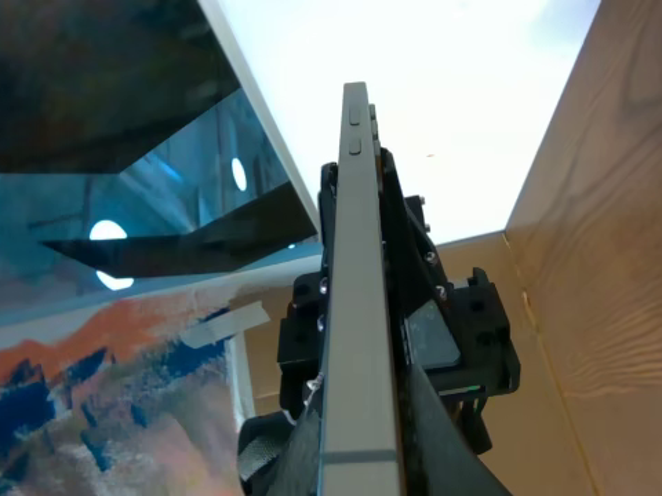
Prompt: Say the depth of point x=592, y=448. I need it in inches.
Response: 27.5in, roughly.

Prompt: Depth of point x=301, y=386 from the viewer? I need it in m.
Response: It's roughly 0.184m from the lens.

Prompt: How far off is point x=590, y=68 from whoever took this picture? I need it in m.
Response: I'd estimate 0.462m.

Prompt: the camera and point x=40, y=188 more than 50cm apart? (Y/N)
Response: Y

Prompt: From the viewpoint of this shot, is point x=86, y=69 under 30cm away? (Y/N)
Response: N

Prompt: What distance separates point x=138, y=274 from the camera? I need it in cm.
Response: That's 94.9cm.

